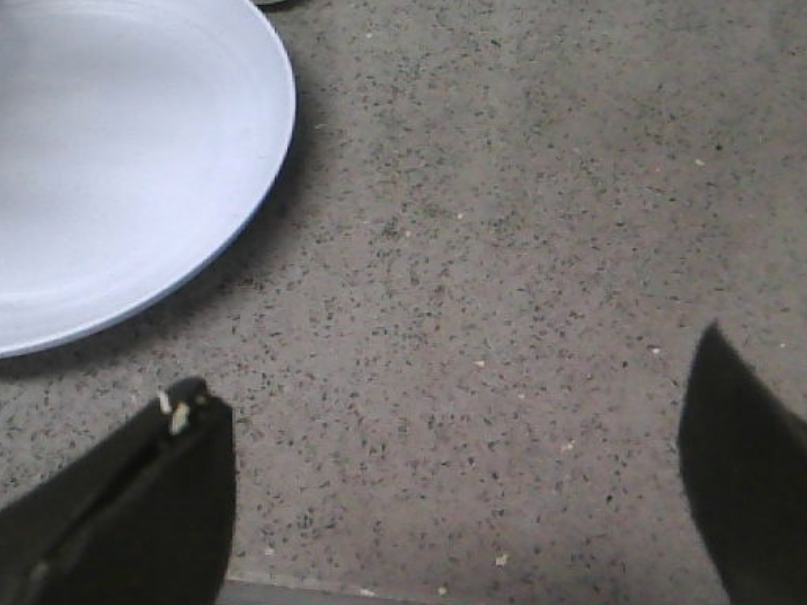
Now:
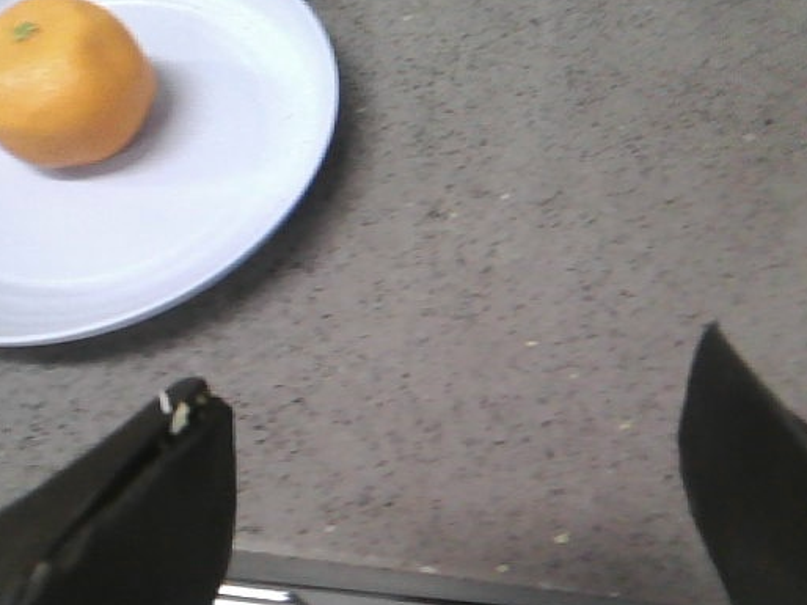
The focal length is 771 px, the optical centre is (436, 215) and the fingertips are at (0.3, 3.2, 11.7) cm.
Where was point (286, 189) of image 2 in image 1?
[239, 205]
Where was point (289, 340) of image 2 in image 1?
[236, 358]
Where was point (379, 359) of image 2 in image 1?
[327, 378]
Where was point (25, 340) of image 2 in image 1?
out of view
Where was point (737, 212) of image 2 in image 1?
[685, 236]
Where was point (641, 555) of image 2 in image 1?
[580, 576]
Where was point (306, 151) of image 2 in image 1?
[262, 167]
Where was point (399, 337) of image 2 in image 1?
[348, 356]
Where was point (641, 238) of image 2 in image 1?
[592, 259]
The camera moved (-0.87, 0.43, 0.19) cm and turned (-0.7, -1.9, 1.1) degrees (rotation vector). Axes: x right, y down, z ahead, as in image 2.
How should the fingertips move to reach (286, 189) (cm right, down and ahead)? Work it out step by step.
In image 1: (239, 205)
Lens distortion: small
With the camera's turn undone = (239, 205) rotated by (0.7, 1.9, -1.1) degrees = (266, 199)
Shift in x = 266 - 286 = -20 px
Pixels from centre = 266 - 436 = -170 px
Depth = (focal length * move right - pixels from centre * move ahead) / shift = (771 * (-0.87) - (-170) * 0.19) / (-20) = (-670.77 - (-32.3)) / (-20) = -638.47 / (-20) = 31.9 cm
Right of the camera = (x - centre x) * depth / focal length = (286 - 436) * 31.9 / 771 = -6.2 cm
Down from the camera = (y - centre y) * depth / focal length = (189 - 215) * 31.9 / 771 = -1.1 cm
From the fingertips = (right, down, depth) - fingertips = (-6.2, -1.1, 31.9) - (0.3, 3.2, 11.7) = (-6.5, -4.3, 20.2) cm
Between the fingers? no
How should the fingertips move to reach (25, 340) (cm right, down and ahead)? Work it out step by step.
In image 1: out of view, so can't triangulate
Depth by eye: about 27.6 cm
Right of the camera: about -14.5 cm
Down from the camera: about 4.4 cm
From the fingertips = (right, down, depth) - fingertips = (-14.5, 4.4, 27.6) - (0.3, 3.2, 11.7) = (-14.8, 1.2, 15.9) cm
Between the fingers? no
